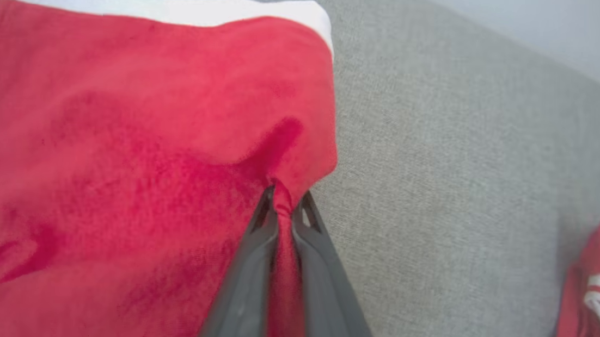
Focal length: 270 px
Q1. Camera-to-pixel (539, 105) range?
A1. 217 mm

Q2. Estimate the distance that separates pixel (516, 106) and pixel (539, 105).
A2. 27 mm

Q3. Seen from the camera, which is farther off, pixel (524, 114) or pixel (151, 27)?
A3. Pixel (524, 114)

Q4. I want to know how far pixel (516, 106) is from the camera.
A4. 210 mm

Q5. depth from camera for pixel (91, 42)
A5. 159 mm

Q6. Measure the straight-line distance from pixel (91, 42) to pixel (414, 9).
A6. 245 mm

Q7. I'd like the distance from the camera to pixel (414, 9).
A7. 235 mm

